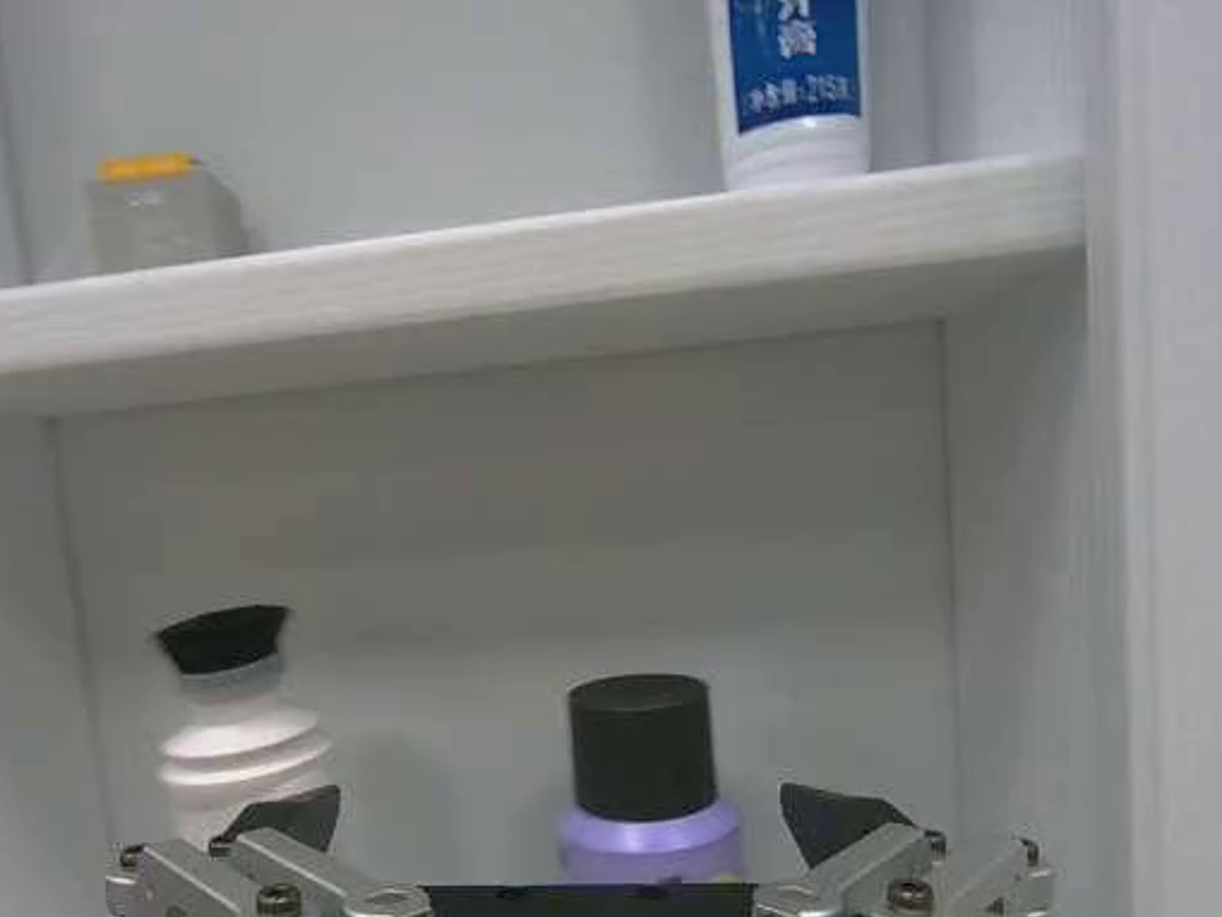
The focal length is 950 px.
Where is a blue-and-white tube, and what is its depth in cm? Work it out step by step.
Position in the image: (791, 85)
Edges: (721, 93), (863, 88)
Apparent size = sqrt((863 - 721)^2 + (93 - 88)^2) = 142 px
Real size ≈ 3.2 cm
Depth = focal length * real size / apparent size = 950 * 3.2 / 142 = 21.4 cm
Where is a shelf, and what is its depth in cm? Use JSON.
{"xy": [462, 274], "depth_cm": 17.9}
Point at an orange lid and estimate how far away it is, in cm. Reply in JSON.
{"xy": [145, 166], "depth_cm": 24.3}
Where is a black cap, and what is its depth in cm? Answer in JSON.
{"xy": [644, 771], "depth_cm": 20.7}
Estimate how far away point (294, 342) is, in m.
0.191
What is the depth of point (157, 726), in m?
0.294
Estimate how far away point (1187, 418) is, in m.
0.148
